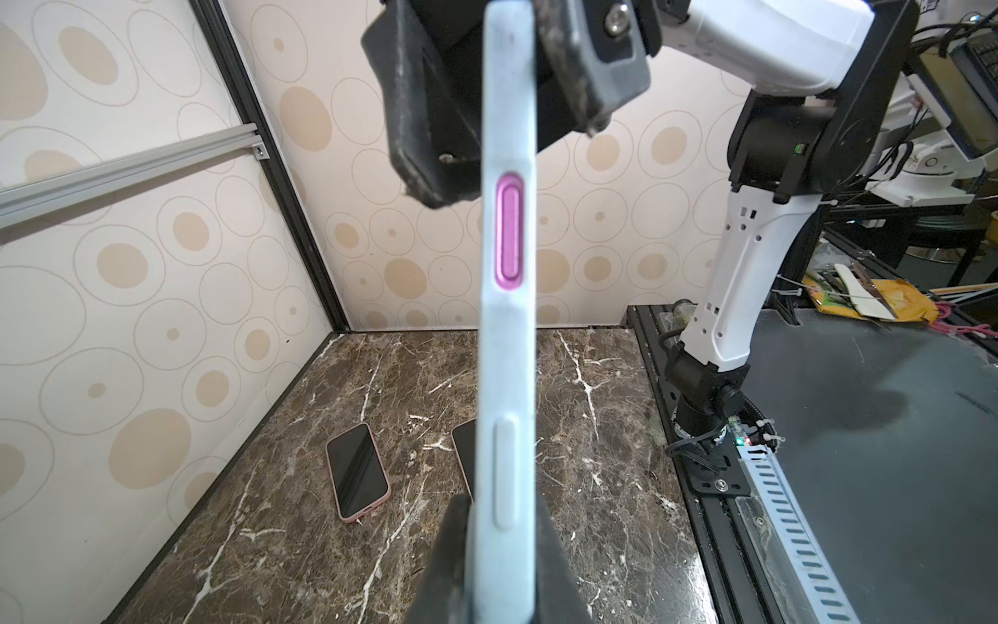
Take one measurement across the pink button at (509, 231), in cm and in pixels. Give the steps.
Actual size ≈ 2.1 cm
Endpoints: (509, 290), (510, 172)
Size in the image = √((510 − 509)² + (290 − 172)²) = 118 px
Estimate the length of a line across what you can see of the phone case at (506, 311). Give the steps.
Actual size ≈ 1.0 cm
Endpoints: (480, 311), (535, 312)
Size in the image = √((535 − 480)² + (312 − 311)²) = 55 px
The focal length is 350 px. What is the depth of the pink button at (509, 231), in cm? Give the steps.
Distance = focal length × actual size ÷ size in the image = 350 × 2.1 ÷ 118 = 6.2 cm
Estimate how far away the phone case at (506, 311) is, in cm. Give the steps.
Distance = focal length × actual size ÷ size in the image = 350 × 1.0 ÷ 55 = 6.4 cm
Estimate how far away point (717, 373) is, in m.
0.418
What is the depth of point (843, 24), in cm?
25.7
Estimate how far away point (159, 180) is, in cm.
53.0
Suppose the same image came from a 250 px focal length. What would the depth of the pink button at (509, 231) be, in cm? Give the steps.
Distance = focal length × actual size ÷ size in the image = 250 × 2.1 ÷ 118 = 4.4 cm
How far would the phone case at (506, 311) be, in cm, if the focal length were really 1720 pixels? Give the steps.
Distance = focal length × actual size ÷ size in the image = 1720 × 1.0 ÷ 55 = 31.3 cm
